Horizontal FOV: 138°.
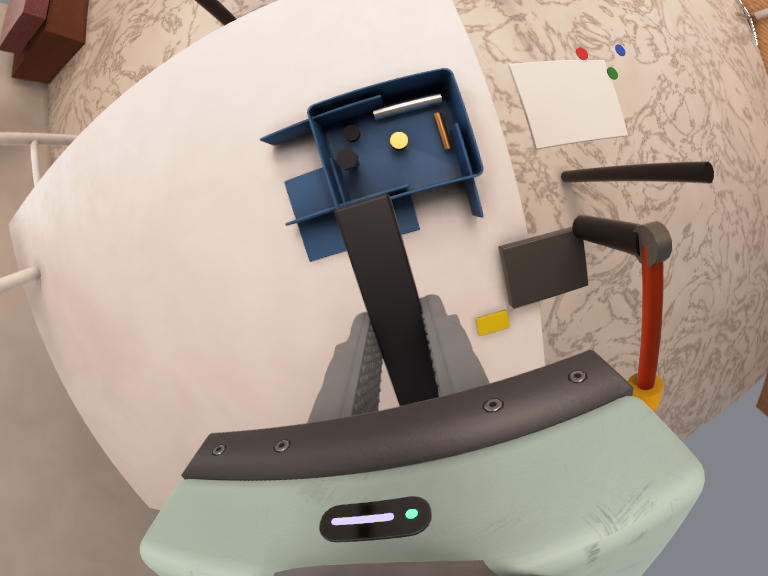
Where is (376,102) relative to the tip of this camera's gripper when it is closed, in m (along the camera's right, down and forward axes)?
(-0.019, -0.248, 0.162)

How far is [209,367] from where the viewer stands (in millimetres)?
502

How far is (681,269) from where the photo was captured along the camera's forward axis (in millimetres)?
1153

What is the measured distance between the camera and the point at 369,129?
1.265ft

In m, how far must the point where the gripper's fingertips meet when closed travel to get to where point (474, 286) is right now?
0.285

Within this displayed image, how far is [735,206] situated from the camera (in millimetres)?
1018

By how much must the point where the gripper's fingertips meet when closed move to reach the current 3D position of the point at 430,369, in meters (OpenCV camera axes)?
(0.016, 0.025, -0.012)

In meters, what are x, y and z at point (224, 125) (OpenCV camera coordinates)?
(-0.236, -0.240, 0.389)

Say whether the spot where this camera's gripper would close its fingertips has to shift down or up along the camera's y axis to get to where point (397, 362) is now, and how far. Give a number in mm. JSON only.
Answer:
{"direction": "down", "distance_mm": 21}

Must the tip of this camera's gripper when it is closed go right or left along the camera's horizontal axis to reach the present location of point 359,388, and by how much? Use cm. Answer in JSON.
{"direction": "left", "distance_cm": 1.9}

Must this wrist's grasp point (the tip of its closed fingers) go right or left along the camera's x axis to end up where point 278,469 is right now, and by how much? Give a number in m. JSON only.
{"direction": "left", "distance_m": 0.033}

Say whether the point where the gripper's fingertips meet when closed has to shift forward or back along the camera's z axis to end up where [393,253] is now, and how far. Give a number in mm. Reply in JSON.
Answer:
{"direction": "back", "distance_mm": 29}

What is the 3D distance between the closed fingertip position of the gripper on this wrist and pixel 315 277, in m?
0.286

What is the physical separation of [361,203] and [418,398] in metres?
0.114

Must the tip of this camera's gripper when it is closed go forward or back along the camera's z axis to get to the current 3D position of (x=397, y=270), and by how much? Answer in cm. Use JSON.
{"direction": "back", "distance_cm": 2.7}

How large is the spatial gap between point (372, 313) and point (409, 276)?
0.027m

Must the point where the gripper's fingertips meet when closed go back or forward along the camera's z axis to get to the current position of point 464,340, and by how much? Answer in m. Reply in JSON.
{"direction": "back", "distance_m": 0.068}

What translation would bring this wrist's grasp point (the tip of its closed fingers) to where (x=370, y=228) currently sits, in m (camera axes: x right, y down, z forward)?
(-0.016, -0.049, -0.032)

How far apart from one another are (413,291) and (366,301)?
0.080 ft

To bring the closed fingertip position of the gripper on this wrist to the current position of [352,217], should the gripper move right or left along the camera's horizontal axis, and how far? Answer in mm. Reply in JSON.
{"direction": "left", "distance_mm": 25}
